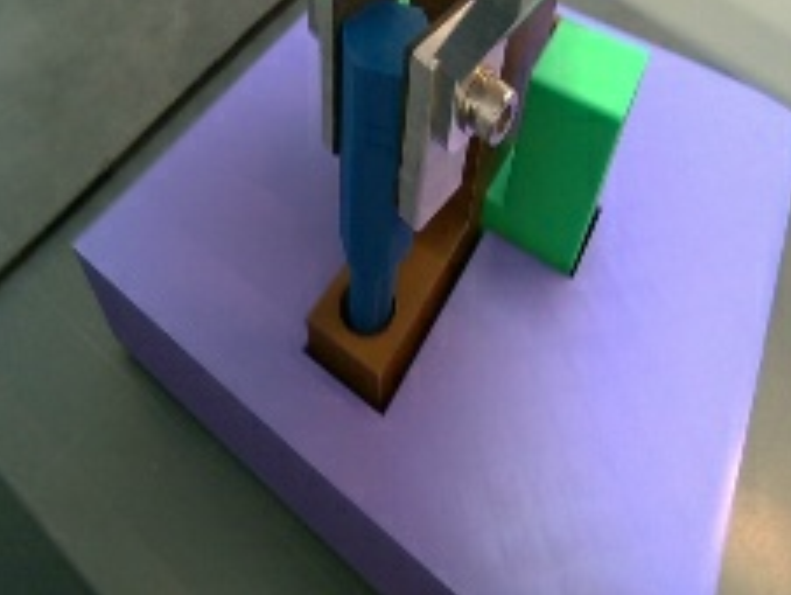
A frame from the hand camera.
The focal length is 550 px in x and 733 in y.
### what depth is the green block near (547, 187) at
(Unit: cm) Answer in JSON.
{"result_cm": 18.8}

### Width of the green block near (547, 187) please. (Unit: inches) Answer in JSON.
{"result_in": 1.1}

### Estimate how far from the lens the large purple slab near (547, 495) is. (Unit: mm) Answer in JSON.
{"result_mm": 163}

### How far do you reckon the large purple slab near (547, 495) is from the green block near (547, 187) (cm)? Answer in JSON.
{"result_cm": 7.6}

